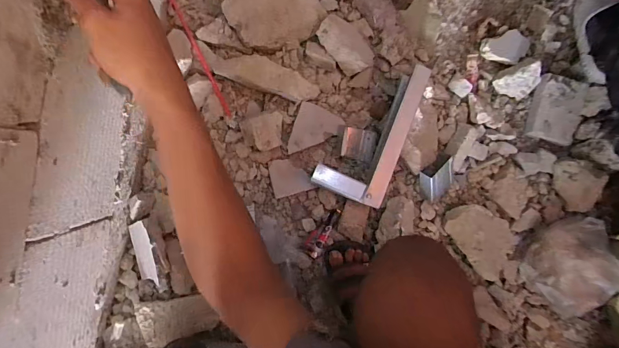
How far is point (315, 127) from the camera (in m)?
0.73
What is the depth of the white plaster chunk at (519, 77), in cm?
78.9
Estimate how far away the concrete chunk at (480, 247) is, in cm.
77.3
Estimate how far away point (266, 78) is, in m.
0.67
